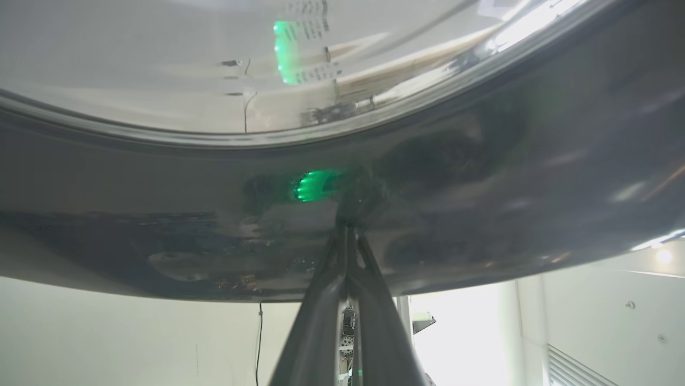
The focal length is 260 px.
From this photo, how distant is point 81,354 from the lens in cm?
42.1

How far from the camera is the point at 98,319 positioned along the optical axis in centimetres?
46.4
